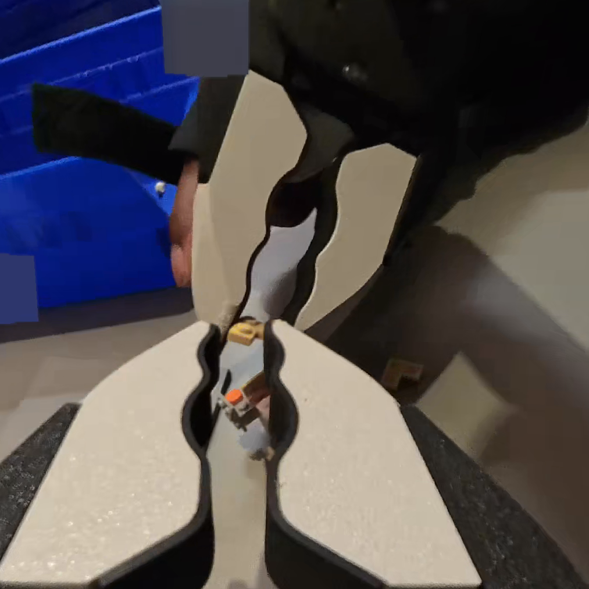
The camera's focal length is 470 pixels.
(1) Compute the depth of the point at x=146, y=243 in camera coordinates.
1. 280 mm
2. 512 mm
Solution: 1
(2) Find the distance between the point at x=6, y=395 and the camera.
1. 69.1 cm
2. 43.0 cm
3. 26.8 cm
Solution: 3
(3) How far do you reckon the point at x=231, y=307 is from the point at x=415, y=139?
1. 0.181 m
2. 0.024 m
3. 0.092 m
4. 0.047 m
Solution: 3
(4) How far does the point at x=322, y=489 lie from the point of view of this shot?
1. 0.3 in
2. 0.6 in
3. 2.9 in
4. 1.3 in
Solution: 3
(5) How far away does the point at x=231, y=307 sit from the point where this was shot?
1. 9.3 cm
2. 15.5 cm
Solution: 2
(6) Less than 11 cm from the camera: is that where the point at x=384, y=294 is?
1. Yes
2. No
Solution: 2
